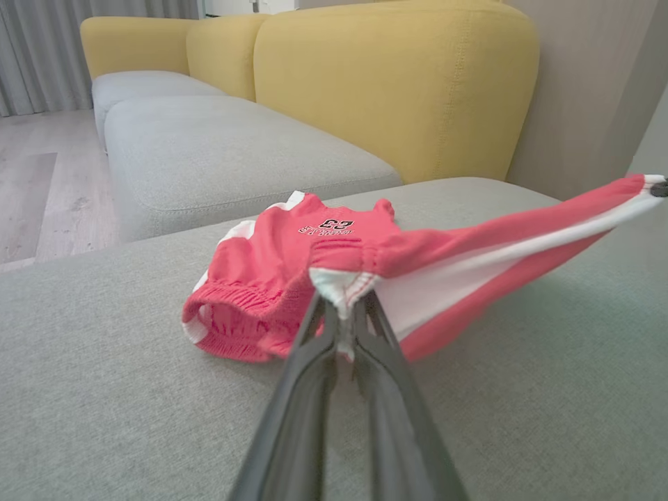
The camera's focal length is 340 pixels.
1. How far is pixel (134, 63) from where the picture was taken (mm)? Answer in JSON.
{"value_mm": 2266}
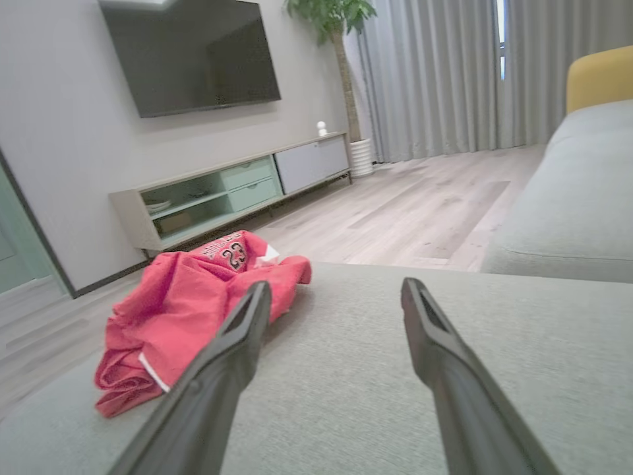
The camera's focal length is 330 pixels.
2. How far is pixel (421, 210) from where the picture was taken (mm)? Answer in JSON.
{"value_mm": 1936}
